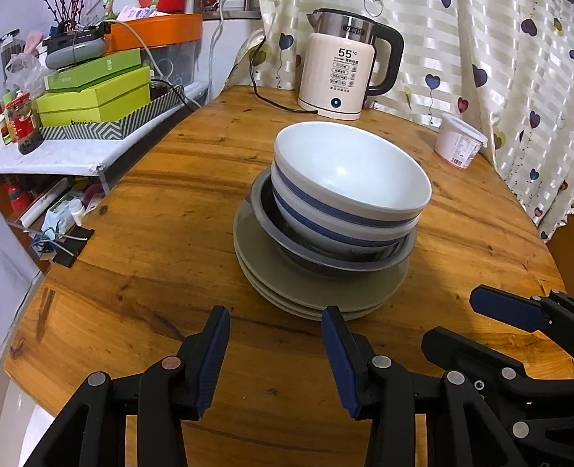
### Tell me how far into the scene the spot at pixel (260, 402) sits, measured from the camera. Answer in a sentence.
Looking through the camera, the spot at pixel (260, 402) is about 14.2 centimetres away.

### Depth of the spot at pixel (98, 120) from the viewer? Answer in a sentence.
In this image, the depth of the spot at pixel (98, 120) is roughly 33.3 centimetres.

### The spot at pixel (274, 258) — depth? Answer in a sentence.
The spot at pixel (274, 258) sits 18.0 centimetres from the camera.

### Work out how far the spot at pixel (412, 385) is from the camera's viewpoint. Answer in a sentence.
The estimated depth of the spot at pixel (412, 385) from the camera is 6.2 centimetres.

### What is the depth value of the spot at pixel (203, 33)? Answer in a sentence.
The distance from the camera to the spot at pixel (203, 33) comes out to 54.1 centimetres.

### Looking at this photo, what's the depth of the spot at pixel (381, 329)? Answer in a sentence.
Seen from the camera, the spot at pixel (381, 329) lies at a depth of 19.0 centimetres.

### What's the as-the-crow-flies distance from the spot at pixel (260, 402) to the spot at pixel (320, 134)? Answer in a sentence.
The spot at pixel (260, 402) and the spot at pixel (320, 134) are 20.2 centimetres apart.

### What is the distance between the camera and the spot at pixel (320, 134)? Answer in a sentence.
From the viewpoint of this photo, the spot at pixel (320, 134) is 19.7 centimetres away.

